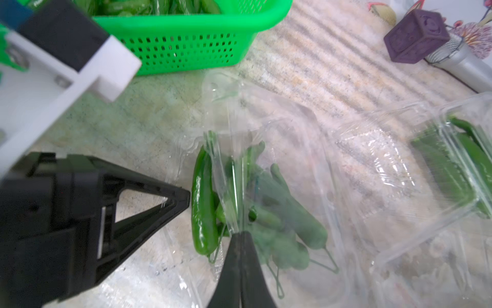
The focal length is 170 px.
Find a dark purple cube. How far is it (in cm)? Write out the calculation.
Position in the image: (419, 34)
Edges: (403, 18), (428, 55)
Size in pixels = √((428 − 403)² + (55 − 18)²) = 45 px
True size ≈ 7.8 cm
Depth = focal length × true size / size in pixels = 170 × 7.8 / 45 = 29.5 cm
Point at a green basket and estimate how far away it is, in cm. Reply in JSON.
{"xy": [175, 43], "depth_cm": 17.9}
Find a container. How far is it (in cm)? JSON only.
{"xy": [248, 116], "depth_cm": 24.0}
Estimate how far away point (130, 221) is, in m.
0.115
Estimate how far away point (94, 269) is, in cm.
8.6
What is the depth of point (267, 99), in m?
0.253
